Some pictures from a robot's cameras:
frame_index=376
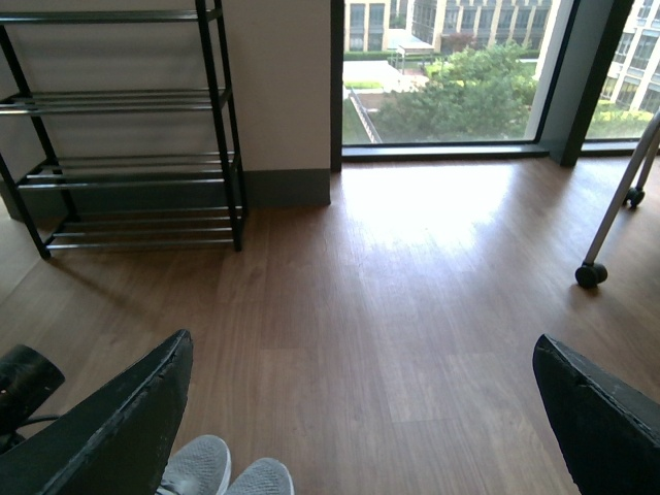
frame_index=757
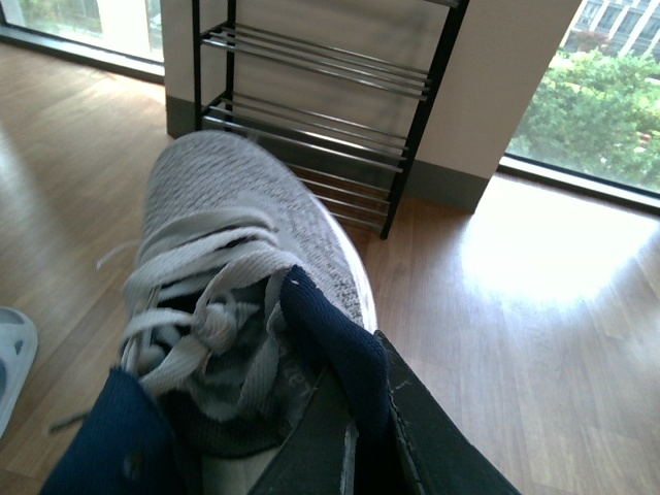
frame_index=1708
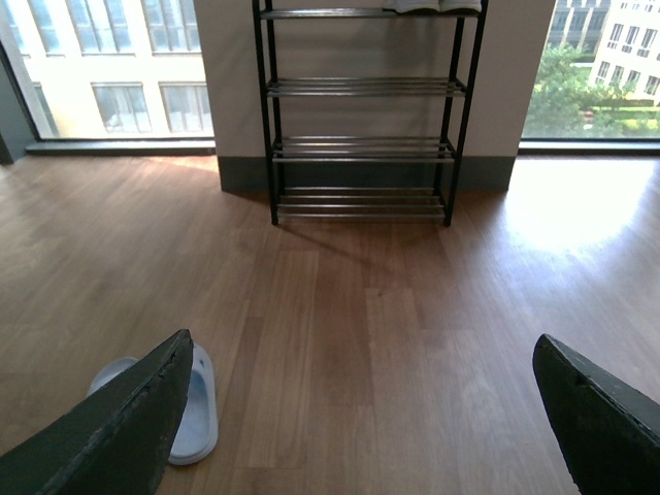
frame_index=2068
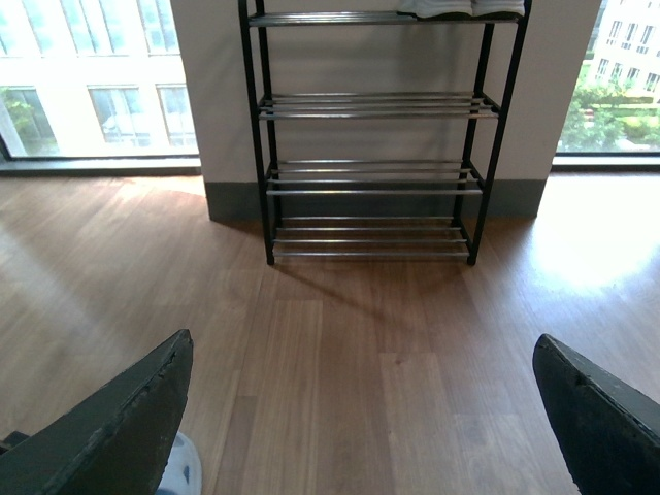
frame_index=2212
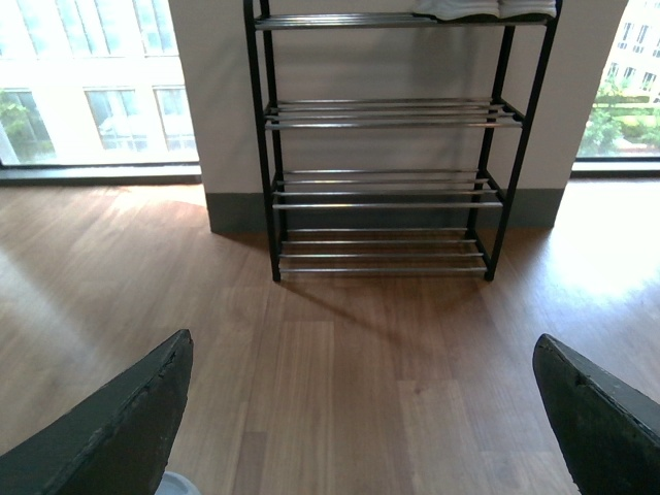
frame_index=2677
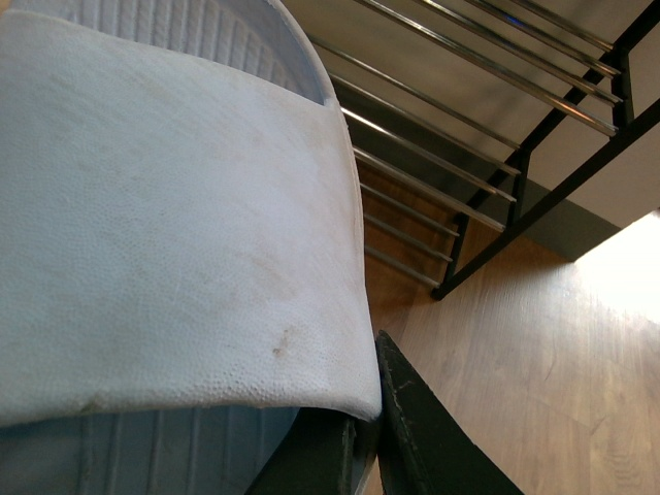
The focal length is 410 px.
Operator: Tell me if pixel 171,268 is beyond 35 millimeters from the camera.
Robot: yes
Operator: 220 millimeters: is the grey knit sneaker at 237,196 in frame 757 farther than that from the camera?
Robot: no
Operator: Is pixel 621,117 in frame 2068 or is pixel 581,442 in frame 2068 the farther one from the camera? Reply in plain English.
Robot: Pixel 621,117 in frame 2068, I'd say.
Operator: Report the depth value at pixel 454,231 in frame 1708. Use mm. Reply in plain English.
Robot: It's roughly 1130 millimeters from the lens.
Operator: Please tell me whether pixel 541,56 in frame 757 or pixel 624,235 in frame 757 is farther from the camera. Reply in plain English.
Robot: Pixel 624,235 in frame 757 is further.
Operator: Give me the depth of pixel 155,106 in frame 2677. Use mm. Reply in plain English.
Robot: About 68 millimeters from the camera.
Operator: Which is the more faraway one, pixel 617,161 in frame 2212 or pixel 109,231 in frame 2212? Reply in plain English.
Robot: Pixel 617,161 in frame 2212.
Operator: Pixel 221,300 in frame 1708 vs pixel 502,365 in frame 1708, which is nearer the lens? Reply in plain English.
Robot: Pixel 502,365 in frame 1708, I think.
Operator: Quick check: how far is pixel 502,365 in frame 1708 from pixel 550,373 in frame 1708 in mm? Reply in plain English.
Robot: 713 millimeters
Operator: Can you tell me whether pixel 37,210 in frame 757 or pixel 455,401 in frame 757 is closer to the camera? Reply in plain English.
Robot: pixel 455,401 in frame 757
